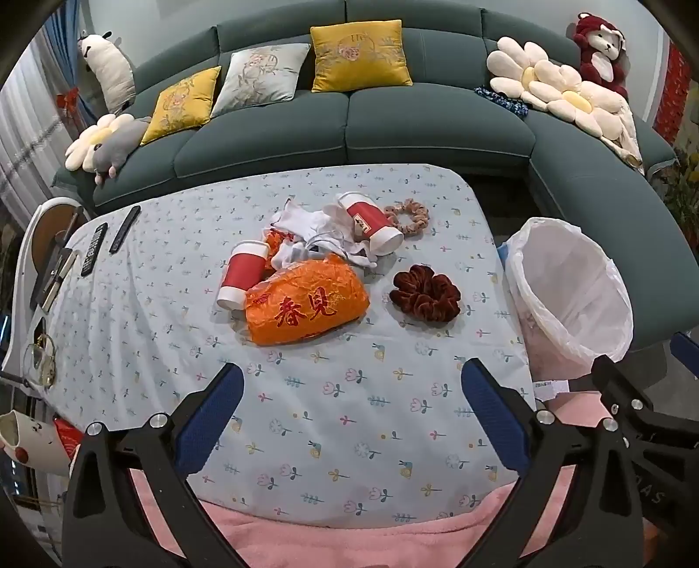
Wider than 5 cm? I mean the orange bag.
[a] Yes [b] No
[a]
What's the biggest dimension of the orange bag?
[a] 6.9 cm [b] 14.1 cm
[b]
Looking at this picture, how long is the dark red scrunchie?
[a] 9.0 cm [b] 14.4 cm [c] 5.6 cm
[a]
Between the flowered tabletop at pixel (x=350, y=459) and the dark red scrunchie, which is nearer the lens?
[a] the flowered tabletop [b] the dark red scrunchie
[a]
